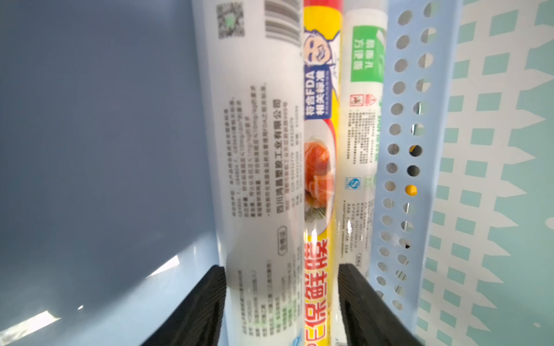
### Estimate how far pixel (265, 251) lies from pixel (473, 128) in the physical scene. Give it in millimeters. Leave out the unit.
495

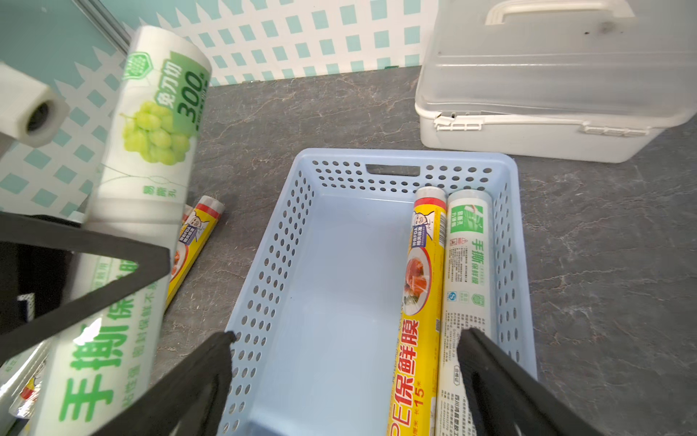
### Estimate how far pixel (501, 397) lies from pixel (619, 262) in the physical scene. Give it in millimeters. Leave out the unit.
306

